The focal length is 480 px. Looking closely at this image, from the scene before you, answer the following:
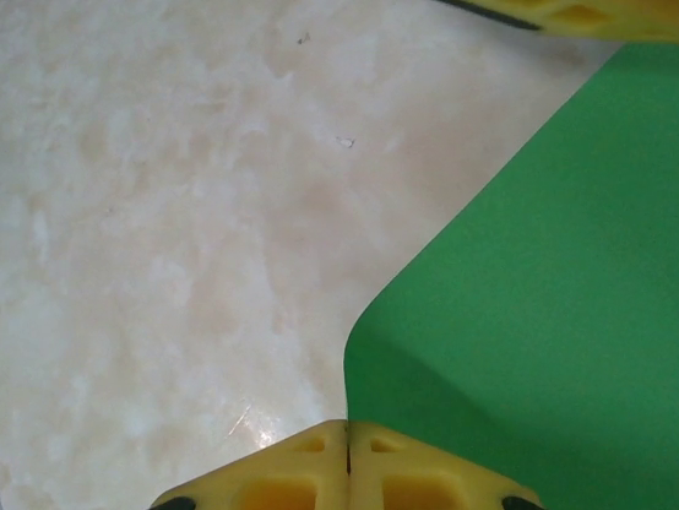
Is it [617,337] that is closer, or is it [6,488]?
[617,337]

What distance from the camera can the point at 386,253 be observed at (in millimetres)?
147

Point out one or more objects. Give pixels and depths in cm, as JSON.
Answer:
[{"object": "sheet", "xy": [564, 334], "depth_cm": 11.1}]

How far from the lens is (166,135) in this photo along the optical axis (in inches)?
8.15

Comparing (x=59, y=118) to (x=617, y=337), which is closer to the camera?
(x=617, y=337)

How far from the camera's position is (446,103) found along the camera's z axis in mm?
158

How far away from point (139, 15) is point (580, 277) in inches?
9.81

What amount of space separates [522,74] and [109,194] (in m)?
0.169

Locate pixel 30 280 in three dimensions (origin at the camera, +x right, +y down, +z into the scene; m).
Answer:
(-0.134, 0.011, 0.207)

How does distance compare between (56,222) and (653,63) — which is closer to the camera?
(653,63)

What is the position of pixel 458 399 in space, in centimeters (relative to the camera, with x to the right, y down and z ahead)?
(2.9, 3.5, 11.6)

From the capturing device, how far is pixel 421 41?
6.77 inches

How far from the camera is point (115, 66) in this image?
0.243 m

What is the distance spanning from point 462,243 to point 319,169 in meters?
0.062

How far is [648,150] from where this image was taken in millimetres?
117

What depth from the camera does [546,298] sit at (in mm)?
115

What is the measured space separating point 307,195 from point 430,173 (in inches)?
1.69

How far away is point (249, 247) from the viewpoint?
16.8cm
